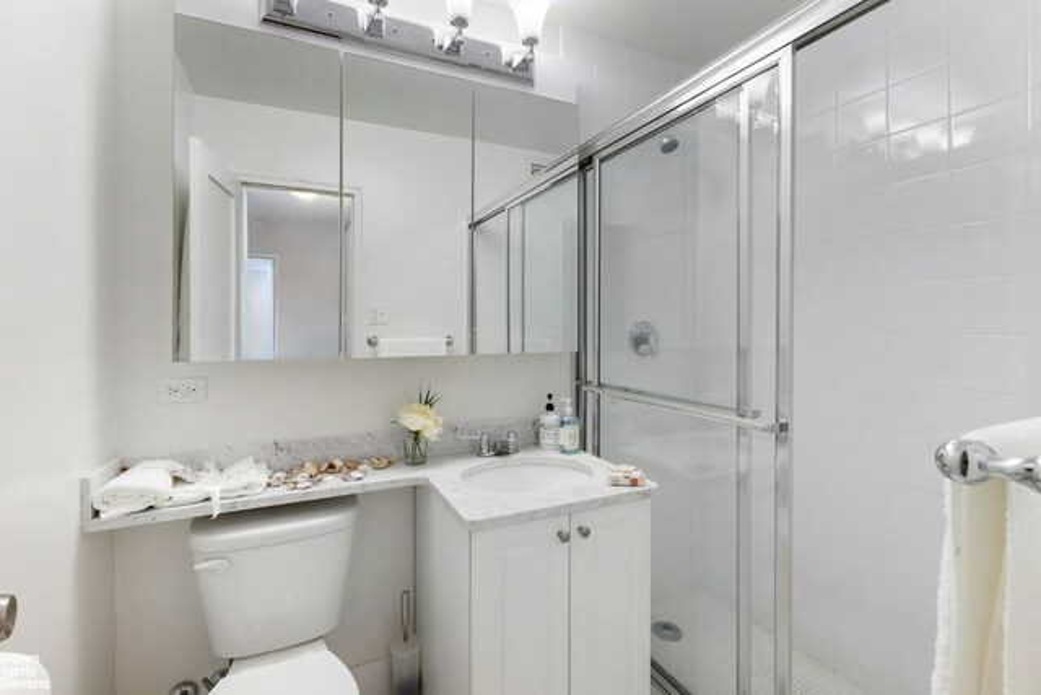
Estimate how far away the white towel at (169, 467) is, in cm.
135.5
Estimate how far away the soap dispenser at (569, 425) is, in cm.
177.8
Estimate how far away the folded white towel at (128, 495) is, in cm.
120.0
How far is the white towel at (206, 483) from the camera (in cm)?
132.2
